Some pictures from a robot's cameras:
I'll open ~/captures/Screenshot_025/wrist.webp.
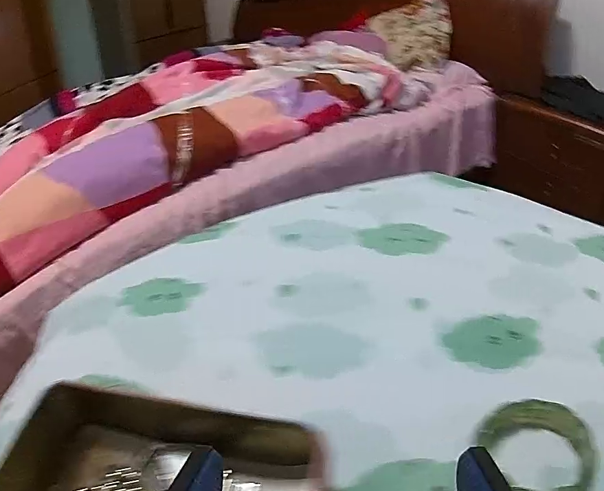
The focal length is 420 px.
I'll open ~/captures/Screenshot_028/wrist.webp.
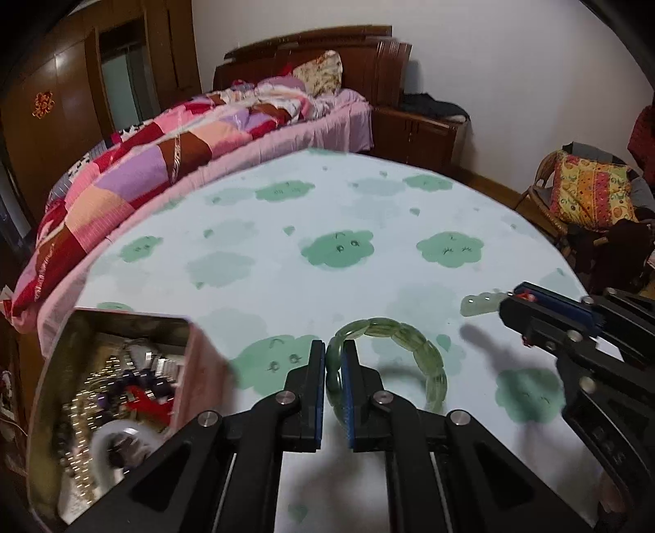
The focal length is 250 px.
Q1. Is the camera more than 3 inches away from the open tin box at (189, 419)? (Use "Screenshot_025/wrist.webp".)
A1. yep

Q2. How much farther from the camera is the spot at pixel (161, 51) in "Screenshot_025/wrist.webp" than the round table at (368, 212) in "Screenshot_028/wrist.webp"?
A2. 106.9 inches

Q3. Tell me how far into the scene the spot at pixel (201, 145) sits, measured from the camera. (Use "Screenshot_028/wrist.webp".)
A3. 28.2 inches

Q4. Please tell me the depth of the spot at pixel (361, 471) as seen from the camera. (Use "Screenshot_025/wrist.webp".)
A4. 6.9 inches

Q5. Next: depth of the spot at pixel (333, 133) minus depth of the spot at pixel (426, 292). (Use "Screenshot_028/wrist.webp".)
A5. 35.5 inches

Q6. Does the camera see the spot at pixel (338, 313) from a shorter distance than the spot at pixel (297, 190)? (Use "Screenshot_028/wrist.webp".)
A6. yep

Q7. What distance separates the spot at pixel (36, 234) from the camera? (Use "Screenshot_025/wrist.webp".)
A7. 26.4 inches

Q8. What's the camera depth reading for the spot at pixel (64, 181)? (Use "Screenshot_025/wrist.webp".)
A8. 28.8 inches

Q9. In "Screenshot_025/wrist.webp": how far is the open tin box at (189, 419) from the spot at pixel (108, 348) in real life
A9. 4.8 inches

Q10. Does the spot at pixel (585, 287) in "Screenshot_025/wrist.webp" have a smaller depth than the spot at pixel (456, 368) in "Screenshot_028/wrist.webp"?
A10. nope

